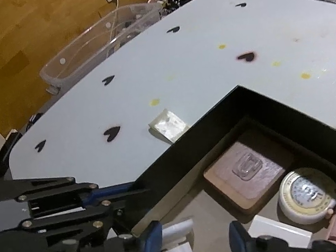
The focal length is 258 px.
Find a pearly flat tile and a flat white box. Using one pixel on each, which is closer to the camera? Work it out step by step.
Pearly flat tile: at (168, 126), depth ≈ 32.6 cm
Flat white box: at (281, 229), depth ≈ 19.0 cm
Comparison: 19.0 < 32.6
Closer to the camera: flat white box
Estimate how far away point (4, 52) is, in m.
0.742
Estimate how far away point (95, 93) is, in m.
0.447
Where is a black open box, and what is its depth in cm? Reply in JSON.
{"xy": [292, 118], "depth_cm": 21.2}
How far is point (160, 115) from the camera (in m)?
0.342
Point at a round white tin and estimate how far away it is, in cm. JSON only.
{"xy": [308, 196], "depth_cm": 20.9}
